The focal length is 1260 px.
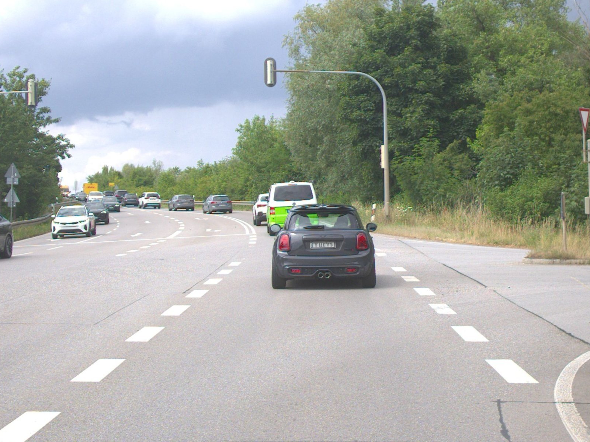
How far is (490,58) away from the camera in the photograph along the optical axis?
59.0m

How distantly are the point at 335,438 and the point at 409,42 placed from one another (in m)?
52.9

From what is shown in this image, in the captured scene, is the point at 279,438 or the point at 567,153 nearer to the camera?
the point at 279,438

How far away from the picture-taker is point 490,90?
191ft

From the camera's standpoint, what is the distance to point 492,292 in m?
19.9

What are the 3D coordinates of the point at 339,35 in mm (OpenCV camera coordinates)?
(2345, -9620, 65957)

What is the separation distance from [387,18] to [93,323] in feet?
155

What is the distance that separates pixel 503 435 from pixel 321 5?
67.6 m

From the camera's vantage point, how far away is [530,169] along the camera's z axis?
139ft

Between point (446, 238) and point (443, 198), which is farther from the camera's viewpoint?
point (443, 198)

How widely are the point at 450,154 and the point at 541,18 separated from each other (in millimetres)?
19178

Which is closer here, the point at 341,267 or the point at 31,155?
the point at 341,267

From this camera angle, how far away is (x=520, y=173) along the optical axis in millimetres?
42383

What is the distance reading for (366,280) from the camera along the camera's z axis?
1999cm

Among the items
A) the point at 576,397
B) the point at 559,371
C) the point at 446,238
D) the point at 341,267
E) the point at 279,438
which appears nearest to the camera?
the point at 279,438

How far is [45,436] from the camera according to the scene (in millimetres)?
8151

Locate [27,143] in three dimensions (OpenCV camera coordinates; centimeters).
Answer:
(-1604, -464, 7591)

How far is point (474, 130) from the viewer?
5831cm

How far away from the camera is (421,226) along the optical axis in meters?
43.3

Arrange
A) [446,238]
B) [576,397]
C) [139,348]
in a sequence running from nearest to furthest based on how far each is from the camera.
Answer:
1. [576,397]
2. [139,348]
3. [446,238]

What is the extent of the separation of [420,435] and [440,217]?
37.6 m

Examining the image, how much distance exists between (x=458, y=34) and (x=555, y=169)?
17.6m

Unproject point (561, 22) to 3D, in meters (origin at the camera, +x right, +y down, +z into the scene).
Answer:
(15.11, -11.19, 71.33)
